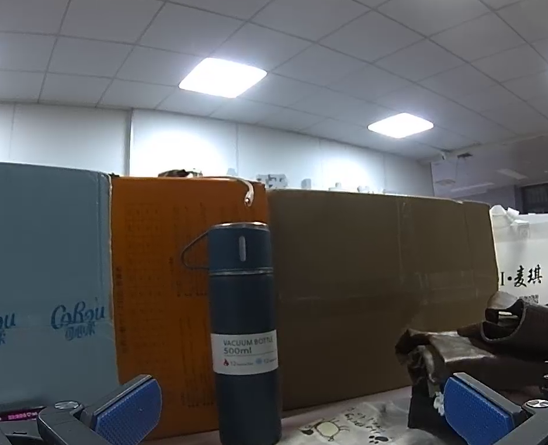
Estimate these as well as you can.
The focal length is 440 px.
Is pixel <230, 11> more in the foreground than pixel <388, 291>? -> Nope.
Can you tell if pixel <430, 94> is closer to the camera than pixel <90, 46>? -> Nope.
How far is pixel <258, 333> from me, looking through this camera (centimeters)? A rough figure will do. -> The depth is 40 cm.
